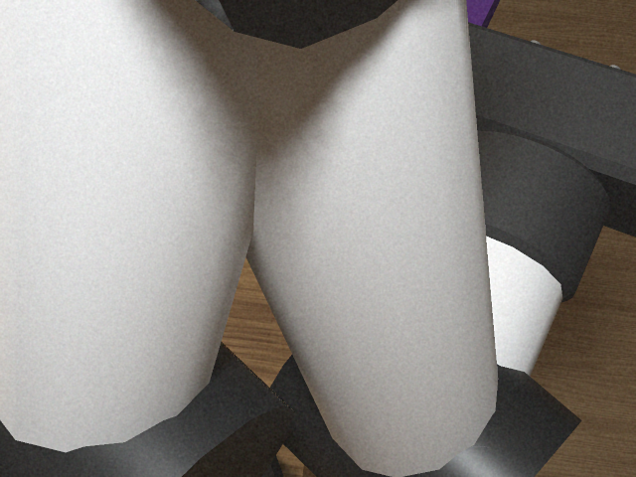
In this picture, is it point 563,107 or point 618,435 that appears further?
point 618,435

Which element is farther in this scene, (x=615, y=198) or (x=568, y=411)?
(x=615, y=198)

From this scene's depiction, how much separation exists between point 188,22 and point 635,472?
1.24 m

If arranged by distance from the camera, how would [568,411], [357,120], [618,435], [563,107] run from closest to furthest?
[357,120] < [568,411] < [563,107] < [618,435]

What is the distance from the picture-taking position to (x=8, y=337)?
21.9cm

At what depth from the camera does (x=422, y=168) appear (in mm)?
195

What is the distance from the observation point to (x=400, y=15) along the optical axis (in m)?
0.16

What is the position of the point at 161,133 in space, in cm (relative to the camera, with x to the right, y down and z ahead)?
(-2.7, -1.8, 16.3)

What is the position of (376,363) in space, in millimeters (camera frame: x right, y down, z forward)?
(16, 33, 255)

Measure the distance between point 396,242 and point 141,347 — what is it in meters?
0.06

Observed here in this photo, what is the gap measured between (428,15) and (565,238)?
0.21 meters

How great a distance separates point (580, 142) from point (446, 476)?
141 millimetres

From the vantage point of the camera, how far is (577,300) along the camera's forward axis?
1362mm

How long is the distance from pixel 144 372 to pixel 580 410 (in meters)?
1.16

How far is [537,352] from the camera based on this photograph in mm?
369

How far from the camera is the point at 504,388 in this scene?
33.9cm

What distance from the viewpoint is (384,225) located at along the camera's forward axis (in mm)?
203

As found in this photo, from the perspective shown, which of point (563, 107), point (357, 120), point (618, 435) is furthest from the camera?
point (618, 435)

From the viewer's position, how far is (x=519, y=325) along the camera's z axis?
1.162 ft

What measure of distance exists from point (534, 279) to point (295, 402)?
10.0 centimetres

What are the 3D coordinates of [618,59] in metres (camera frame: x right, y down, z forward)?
(0.489, -0.292, 1.551)

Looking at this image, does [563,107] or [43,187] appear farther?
[563,107]

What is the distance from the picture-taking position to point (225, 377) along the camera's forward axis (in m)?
0.27
